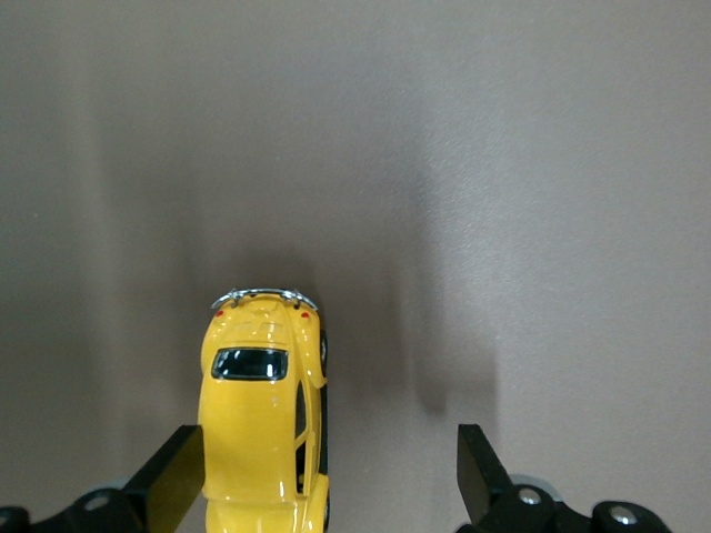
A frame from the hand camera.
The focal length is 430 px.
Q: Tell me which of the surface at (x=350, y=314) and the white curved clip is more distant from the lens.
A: not in frame
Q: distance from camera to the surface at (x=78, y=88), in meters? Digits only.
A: 0.171
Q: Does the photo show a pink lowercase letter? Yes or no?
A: no
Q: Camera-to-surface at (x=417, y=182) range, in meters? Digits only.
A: 0.169
